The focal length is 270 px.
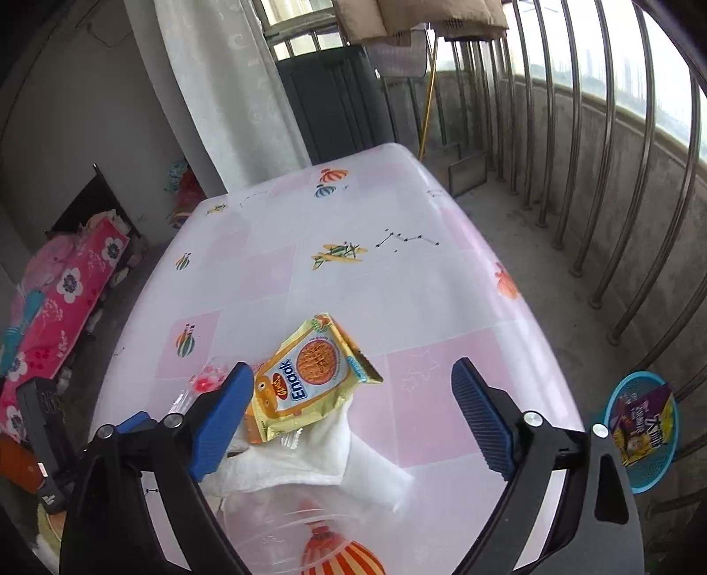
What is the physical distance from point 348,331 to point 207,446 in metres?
0.191

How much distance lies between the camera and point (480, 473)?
0.136 m

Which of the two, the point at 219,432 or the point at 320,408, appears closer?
the point at 219,432

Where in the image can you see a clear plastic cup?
[283,540]

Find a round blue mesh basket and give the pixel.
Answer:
(636, 469)

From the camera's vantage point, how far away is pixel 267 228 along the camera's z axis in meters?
0.437

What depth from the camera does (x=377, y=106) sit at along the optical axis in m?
0.860

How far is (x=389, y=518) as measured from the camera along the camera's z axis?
131 mm

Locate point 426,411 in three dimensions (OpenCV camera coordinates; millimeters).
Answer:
(55, 88, 180)

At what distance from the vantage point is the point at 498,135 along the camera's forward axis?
3.628ft

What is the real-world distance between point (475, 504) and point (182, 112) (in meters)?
1.244

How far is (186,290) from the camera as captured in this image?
14.79 inches

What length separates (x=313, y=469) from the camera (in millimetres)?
158

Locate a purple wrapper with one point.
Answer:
(641,425)

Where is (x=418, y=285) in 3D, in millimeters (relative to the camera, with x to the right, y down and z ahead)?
(65, -5, 263)

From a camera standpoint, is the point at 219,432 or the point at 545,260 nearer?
the point at 219,432

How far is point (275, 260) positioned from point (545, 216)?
3.737ft

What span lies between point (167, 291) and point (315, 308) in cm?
30.4

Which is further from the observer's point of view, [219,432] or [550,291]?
[550,291]

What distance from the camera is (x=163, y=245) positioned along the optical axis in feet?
6.243
